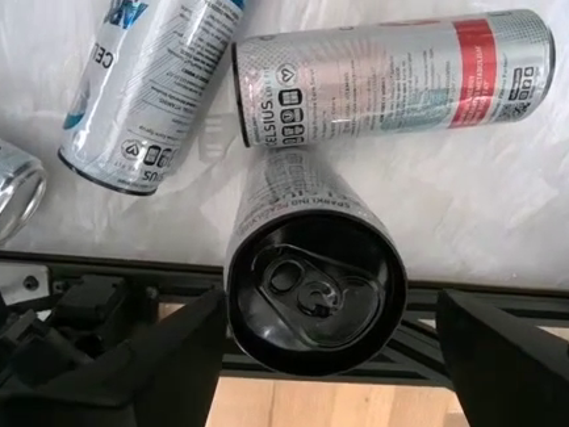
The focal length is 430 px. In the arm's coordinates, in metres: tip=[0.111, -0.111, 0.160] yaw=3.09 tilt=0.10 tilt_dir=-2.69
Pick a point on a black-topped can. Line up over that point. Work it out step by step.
Black-topped can: pixel (316, 283)
Spot straight below the gripper: (318, 280)
Error right in the image ≈ -0.001 m
Error up in the image ≈ -0.001 m
Image right, in the arm's axes = (cos(yaw), sin(yaw)) = (cos(3.09), sin(3.09)) = (-0.999, 0.052)
Image up, in the arm's axes = (-sin(yaw), cos(yaw)) = (-0.052, -0.999)
Move = error right × image right + error up × image up = -0.001 × (-0.999, 0.052) + (-0.001) × (-0.052, -0.999) = (0.001, 0.001) m
Goal = tip + move = (0.111, -0.111) + (0.001, 0.001) = (0.112, -0.110) m
Distance to move = √(0.001² + 0.001²) = 0.001 m
Lined up to begin with (within 0.02 m)? 0.001 < 0.02, so yes
